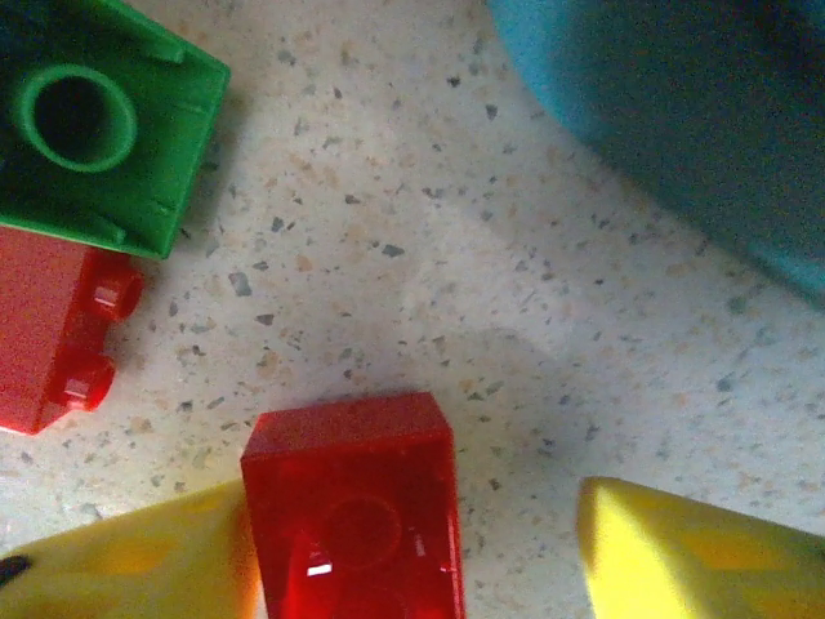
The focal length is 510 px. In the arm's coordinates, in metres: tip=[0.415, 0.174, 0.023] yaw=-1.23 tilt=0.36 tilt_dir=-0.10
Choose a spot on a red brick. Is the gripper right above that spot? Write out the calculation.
Red brick: pixel (351, 503)
Spot straight below the gripper: (421, 502)
Gap right in the picture ≈ -0.013 m
Gap up in the picture ≈ 0.009 m
Picture right, in the arm's axes = (cos(yaw), sin(yaw)) = (cos(-1.23), sin(-1.23)) = (0.334, -0.942)
Picture up, in the arm's axes = (-sin(yaw), cos(yaw)) = (0.942, 0.334)
Move = gap right * picture right + gap up * picture up = -0.013 * (0.334, -0.942) + 0.009 * (0.942, 0.334) = (0.004, 0.015) m
Goal = tip + move = (0.415, 0.174) + (0.004, 0.015) = (0.419, 0.189) m
Distance to move = sqrt(0.004^2 + 0.015^2) = 0.016 m
Lined up (within 0.02 m)? 0.016 < 0.02, so yes
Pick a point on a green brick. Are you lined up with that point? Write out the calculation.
Green brick: pixel (97, 123)
Spot straight below the gripper: (421, 502)
Gap right in the picture ≈ -0.046 m
Gap up in the picture ≈ 0.064 m
Picture right, in the arm's axes = (cos(yaw), sin(yaw)) = (cos(-1.23), sin(-1.23)) = (0.334, -0.942)
Picture up, in the arm's axes = (-sin(yaw), cos(yaw)) = (0.942, 0.334)
Move = gap right * picture right + gap up * picture up = -0.046 * (0.334, -0.942) + 0.064 * (0.942, 0.334) = (0.045, 0.065) m
Goal = tip + move = (0.415, 0.174) + (0.045, 0.065) = (0.460, 0.239) m
Distance to move = sqrt(0.045^2 + 0.065^2) = 0.079 m
Lined up (within 0.02 m)? 0.079 >= 0.02, so no
